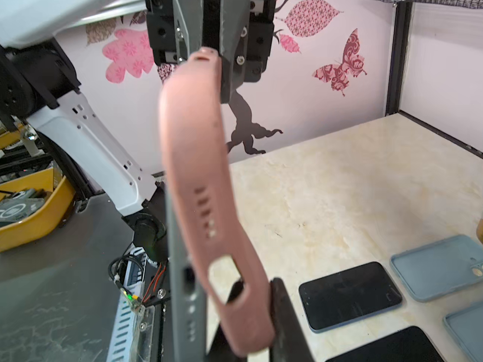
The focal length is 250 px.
Turning the photo 90 degrees so its right edge becomes the bottom, would the phone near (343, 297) be above or below the gripper? Return JSON.
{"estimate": "below"}

Poking the blue case near (437, 268) so it moves toward the image's vertical centre line: left or right side? Return JSON.
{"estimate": "right"}

